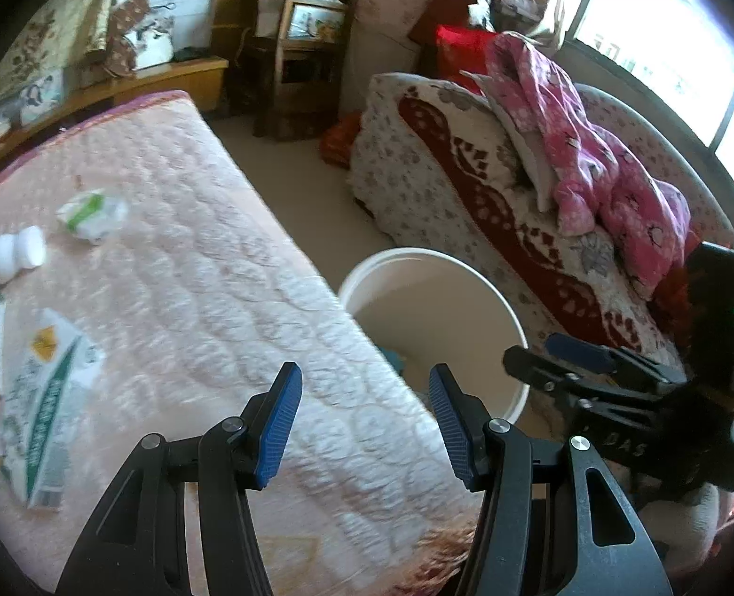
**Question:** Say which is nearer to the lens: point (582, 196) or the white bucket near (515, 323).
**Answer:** The white bucket near (515, 323).

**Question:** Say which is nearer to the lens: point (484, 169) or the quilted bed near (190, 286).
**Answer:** The quilted bed near (190, 286).

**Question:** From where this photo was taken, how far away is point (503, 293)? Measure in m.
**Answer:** About 0.612 meters.

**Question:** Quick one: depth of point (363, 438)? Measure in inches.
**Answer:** About 6.0 inches.

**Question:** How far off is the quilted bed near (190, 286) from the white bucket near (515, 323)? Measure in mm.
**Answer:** About 379 millimeters.

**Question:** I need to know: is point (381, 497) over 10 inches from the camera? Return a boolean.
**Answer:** False

